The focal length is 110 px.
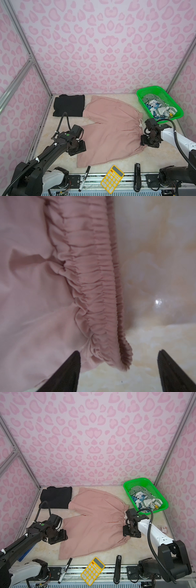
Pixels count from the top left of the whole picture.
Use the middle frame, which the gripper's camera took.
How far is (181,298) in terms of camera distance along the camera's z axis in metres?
0.09

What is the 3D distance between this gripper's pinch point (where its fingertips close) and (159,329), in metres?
0.05

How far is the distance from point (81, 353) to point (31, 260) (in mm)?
99

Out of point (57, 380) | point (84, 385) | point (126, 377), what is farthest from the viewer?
point (84, 385)

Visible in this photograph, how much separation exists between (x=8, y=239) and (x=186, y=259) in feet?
0.45

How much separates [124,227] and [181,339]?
122 millimetres

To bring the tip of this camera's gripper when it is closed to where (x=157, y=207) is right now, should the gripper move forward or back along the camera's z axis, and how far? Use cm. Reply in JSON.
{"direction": "back", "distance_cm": 1.9}

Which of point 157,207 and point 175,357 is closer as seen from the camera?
point 157,207

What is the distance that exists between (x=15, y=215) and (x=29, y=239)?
0.01 m

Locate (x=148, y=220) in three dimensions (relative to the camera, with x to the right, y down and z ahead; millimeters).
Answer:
(39, -52, 78)

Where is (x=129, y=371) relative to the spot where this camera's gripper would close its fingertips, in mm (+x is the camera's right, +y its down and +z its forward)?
(26, 47, 49)

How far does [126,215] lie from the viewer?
81 millimetres

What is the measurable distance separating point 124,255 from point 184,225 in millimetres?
49

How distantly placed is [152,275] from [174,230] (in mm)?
35

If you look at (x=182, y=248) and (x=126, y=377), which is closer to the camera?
(x=182, y=248)

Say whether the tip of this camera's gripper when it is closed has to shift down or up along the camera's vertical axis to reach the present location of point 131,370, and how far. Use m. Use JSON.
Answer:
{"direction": "down", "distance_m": 0.045}

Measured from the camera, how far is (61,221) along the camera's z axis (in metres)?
0.08

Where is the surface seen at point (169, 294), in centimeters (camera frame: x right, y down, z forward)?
(6.8, 0.1, 9.3)

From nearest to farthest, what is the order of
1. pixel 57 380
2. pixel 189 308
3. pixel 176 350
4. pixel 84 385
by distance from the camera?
pixel 57 380 → pixel 189 308 → pixel 176 350 → pixel 84 385

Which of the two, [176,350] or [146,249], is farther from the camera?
[176,350]

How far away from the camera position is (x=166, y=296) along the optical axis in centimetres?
9.4

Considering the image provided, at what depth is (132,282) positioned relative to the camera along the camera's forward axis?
98 mm

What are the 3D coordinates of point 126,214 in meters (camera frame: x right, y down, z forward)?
(0.022, -0.056, 0.081)

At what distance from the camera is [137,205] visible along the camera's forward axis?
0.252ft

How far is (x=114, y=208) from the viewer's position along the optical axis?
8.1cm

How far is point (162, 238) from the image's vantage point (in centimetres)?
7.9

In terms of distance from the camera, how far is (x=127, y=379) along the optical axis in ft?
0.49
